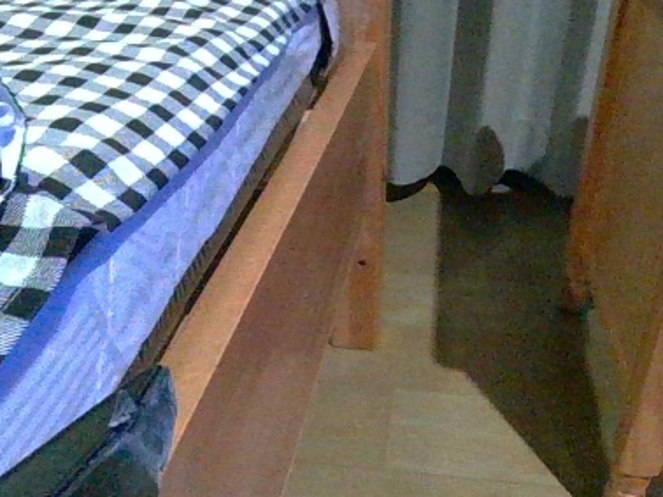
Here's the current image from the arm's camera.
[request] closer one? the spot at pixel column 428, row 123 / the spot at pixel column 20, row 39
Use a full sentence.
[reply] Between the spot at pixel column 428, row 123 and the spot at pixel column 20, row 39, the one that comes first in depth is the spot at pixel column 20, row 39.
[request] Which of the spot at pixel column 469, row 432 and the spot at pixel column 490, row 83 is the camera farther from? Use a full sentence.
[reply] Looking at the spot at pixel column 469, row 432 and the spot at pixel column 490, row 83, the one further back is the spot at pixel column 490, row 83.
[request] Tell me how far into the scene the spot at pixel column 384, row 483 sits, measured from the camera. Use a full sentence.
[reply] The distance from the camera to the spot at pixel column 384, row 483 is 70.0 centimeters.
